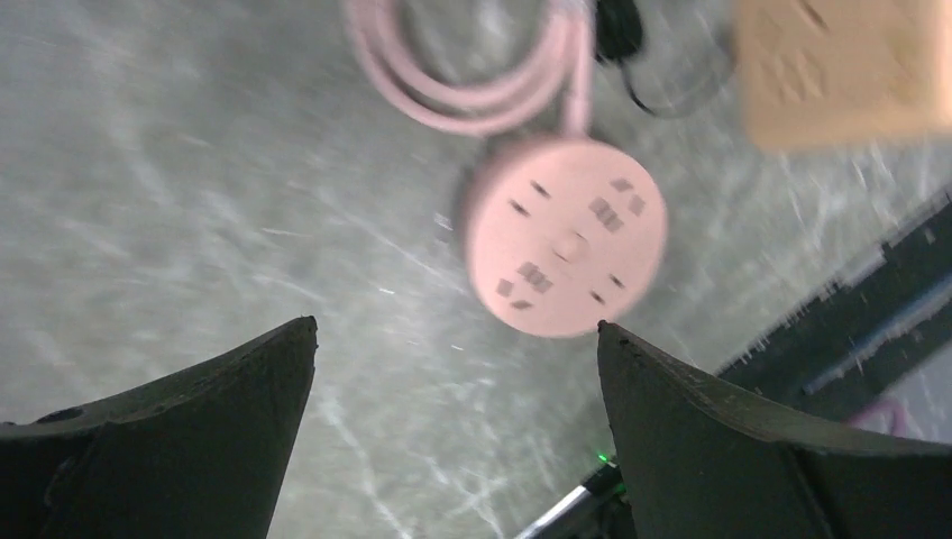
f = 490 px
If you traced a finger across the picture starting from its right side, would it hit the small pink charger @ column 564, row 229 after the tan plug adapter @ column 844, row 61?
Yes
Tap the small pink charger @ column 564, row 229 on its side nearest the tan plug adapter @ column 844, row 61. Does it scoot right or left as the camera sees it?
Left
If the picture loses rows of pixels from its bottom, does the small pink charger @ column 564, row 229 outlast the tan plug adapter @ column 844, row 61?
No
